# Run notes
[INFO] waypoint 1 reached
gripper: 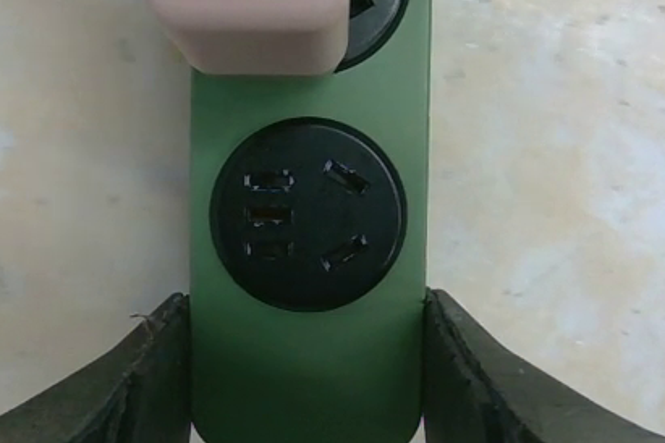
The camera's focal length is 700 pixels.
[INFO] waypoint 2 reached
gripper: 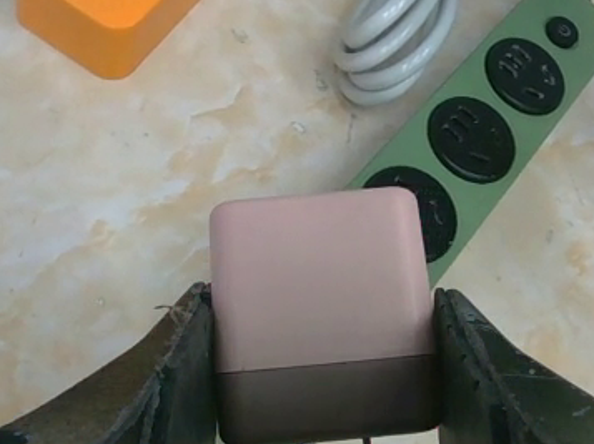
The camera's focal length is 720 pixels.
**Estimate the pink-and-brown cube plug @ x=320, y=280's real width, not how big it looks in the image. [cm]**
3.9 centimetres

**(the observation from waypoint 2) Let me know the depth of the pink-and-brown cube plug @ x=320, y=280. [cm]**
12.9 centimetres

